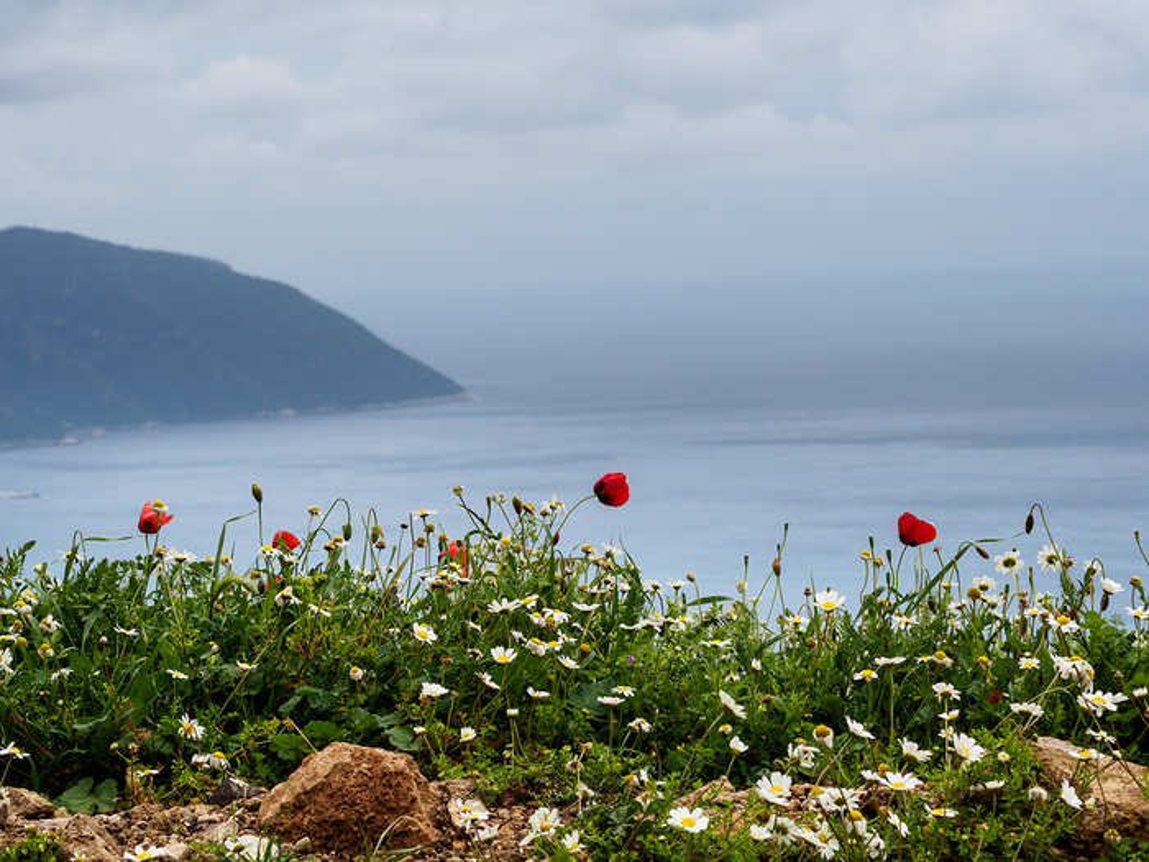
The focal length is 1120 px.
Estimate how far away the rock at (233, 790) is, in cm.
337.5
